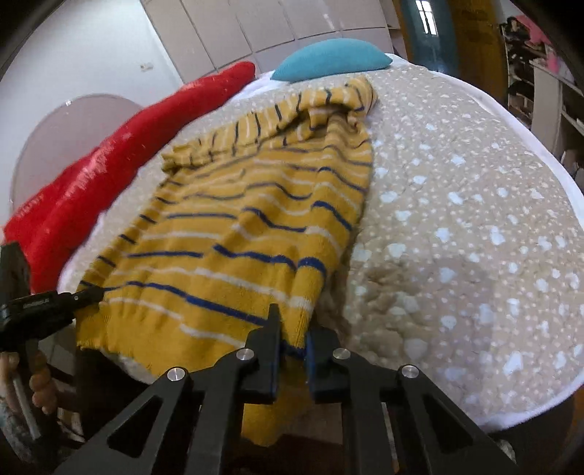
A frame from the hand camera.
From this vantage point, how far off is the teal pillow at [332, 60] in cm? 53.9
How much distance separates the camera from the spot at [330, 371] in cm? 7.2
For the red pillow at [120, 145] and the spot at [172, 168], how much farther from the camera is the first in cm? 14.0
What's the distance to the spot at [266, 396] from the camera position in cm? 6.3
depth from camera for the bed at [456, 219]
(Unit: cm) 12.7
